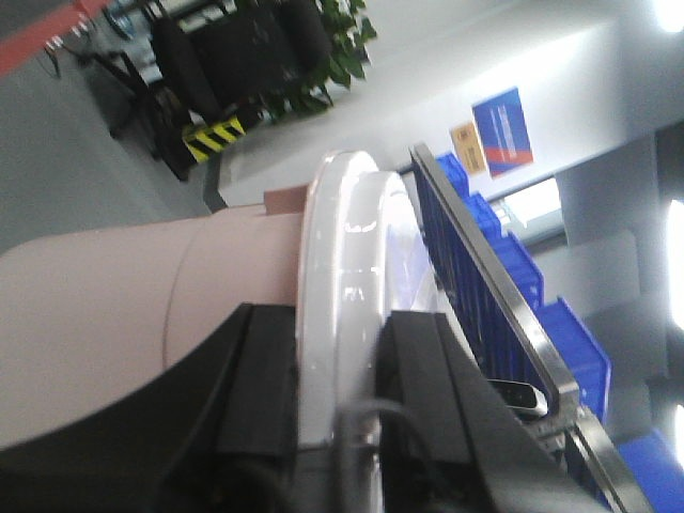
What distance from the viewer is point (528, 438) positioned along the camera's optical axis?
0.261 ft

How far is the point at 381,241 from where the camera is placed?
0.120 meters

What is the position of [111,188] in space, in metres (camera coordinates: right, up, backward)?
(-0.977, 0.199, -2.377)

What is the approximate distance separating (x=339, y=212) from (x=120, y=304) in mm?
95

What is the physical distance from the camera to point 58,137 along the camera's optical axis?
2.138m

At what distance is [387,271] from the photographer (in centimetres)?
12.6

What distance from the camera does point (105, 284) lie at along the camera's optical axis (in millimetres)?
182

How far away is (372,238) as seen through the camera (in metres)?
0.119

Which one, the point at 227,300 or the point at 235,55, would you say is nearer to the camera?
the point at 227,300

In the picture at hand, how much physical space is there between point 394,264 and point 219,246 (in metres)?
0.063

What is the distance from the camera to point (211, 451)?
0.076m

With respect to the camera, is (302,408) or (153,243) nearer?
(302,408)

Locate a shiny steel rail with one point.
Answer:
[486, 268]

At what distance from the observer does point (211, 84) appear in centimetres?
251.8

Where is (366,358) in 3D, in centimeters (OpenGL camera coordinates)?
(0.7, -2.5, -10.6)

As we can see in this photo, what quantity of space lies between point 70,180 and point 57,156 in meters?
0.104

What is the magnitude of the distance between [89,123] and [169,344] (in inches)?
101.74

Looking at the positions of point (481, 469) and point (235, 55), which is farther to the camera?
point (235, 55)
